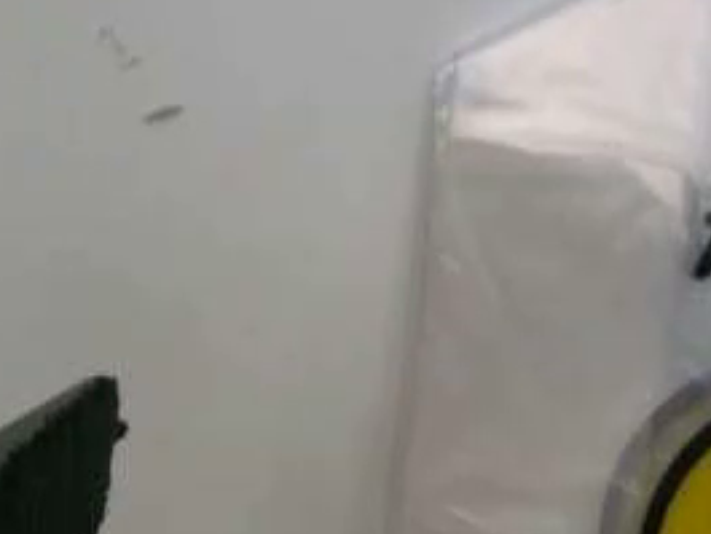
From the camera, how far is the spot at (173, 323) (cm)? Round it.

31 centimetres

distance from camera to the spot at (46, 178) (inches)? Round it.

12 inches

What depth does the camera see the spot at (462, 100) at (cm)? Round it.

30 centimetres

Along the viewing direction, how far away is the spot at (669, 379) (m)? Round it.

0.28 metres

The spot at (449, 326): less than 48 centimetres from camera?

yes

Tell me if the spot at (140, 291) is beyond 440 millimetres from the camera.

no

